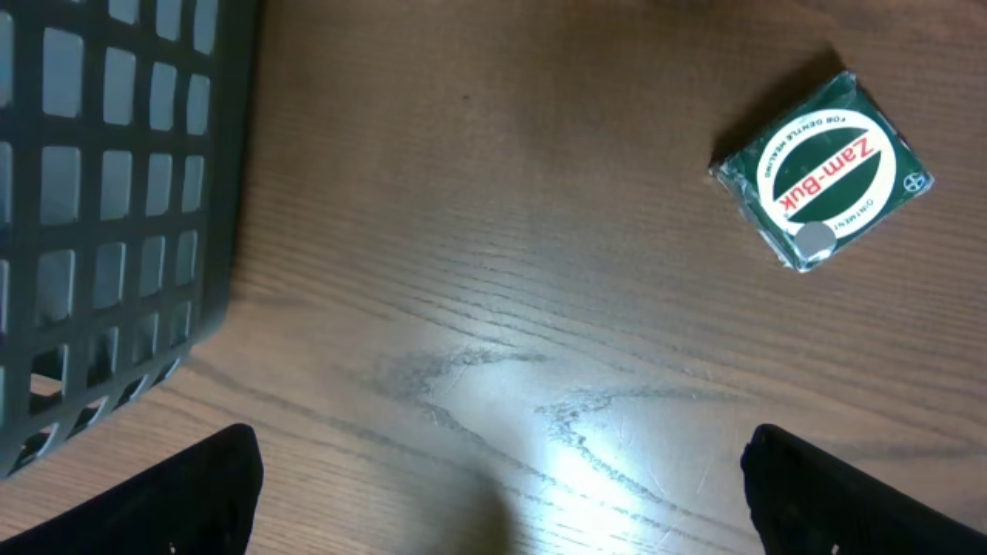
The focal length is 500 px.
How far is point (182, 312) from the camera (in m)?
0.250
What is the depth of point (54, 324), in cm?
17.3
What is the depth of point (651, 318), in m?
0.262
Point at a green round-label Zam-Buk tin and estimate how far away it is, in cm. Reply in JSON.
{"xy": [827, 171], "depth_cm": 21.4}
